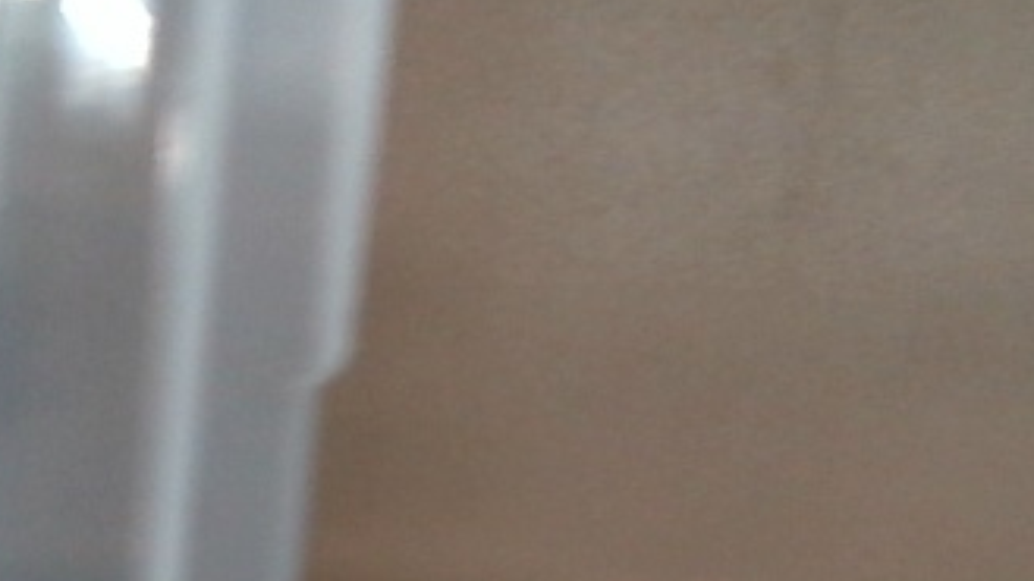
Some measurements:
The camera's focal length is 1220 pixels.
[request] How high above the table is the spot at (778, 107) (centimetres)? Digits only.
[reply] 0.0
